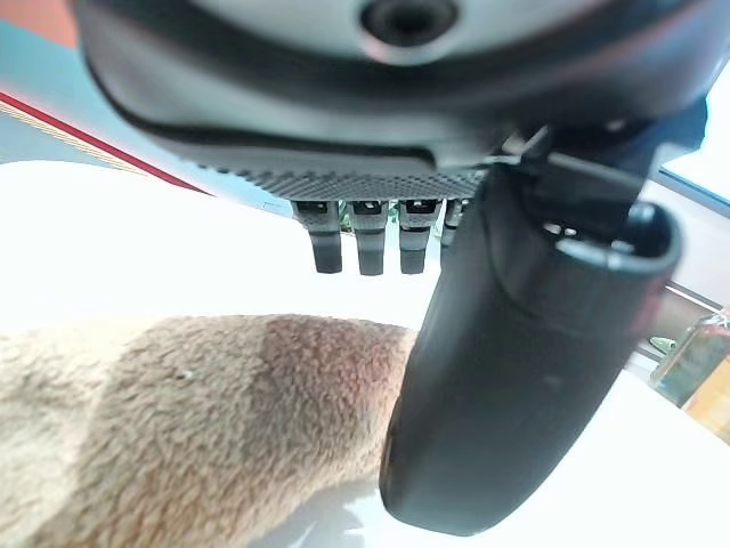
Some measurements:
Operator: In terms of distance to the camera, which is greater: the surface at (x=692, y=488) or the surface at (x=423, y=496)?
Robot: the surface at (x=692, y=488)
Operator: In this picture, how far from the camera is the surface at (x=262, y=457)? Roughly is fine.
Robot: 4 inches
Operator: Let me know whether the surface at (x=73, y=211) is farther from the camera than 10 inches.
Robot: nope
Operator: Q: distance between the surface at (x=262, y=457) and the surface at (x=73, y=211)? Roughly is fine.
Robot: 6 inches
Operator: In terms of distance to the camera, which is greater: the surface at (x=164, y=443) or the surface at (x=108, y=216)?
Robot: the surface at (x=108, y=216)
Operator: Distance of the surface at (x=124, y=400) from the lens? Roughly is fine.
Robot: 3 inches
